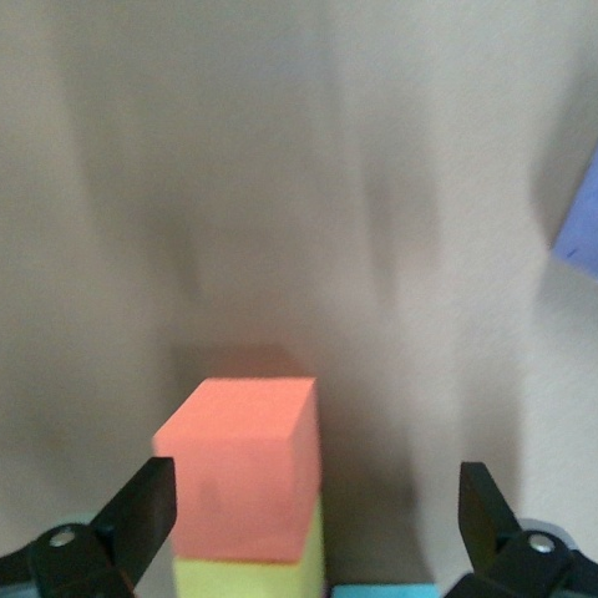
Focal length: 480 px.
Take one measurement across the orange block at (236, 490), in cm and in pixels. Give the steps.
Actual size ≈ 8.3 cm
Opposite edges: (235, 378), (238, 559)
Apparent size = √((238 - 235)² + (559 - 378)²) = 181 px
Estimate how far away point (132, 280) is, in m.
0.243
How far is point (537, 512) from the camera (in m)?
0.257
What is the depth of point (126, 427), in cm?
26.7
